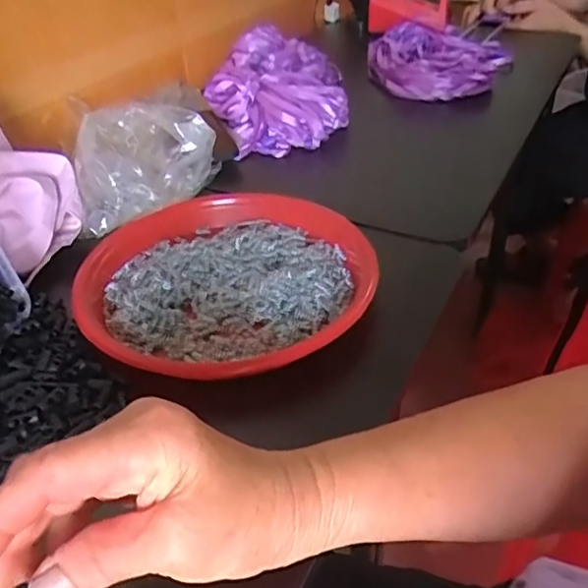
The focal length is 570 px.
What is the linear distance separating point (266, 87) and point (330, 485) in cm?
58.2

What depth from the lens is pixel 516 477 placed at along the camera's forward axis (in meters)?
0.292

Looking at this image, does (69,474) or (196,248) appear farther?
(196,248)

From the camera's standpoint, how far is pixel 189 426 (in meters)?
0.222

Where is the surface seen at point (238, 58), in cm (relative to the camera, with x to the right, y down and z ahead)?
(-7.8, -33.2, 80.3)

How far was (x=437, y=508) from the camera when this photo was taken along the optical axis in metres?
0.280

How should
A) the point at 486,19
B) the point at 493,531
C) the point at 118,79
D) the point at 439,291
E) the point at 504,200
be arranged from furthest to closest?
the point at 504,200, the point at 486,19, the point at 118,79, the point at 439,291, the point at 493,531

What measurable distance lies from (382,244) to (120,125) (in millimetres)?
283

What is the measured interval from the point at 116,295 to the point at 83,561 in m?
0.273

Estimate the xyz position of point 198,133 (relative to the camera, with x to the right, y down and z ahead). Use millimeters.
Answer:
(-102, -171, 605)

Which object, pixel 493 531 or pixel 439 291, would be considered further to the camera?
pixel 439 291

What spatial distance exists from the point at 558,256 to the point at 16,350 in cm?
133.5

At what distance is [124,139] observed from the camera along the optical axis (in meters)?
0.576

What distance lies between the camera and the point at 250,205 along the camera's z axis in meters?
0.557

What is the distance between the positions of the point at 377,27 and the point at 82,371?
37.22 inches

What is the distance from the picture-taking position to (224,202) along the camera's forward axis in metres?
0.556

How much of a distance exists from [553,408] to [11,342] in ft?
1.213

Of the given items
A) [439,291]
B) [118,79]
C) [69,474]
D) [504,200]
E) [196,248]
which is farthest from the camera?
[504,200]

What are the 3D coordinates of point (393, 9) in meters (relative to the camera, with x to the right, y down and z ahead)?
(0.182, -0.519, 1.040)

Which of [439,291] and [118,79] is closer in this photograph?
[439,291]

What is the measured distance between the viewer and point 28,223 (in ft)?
1.647

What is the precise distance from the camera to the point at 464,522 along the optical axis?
29.0 cm

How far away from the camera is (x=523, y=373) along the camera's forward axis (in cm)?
133.4
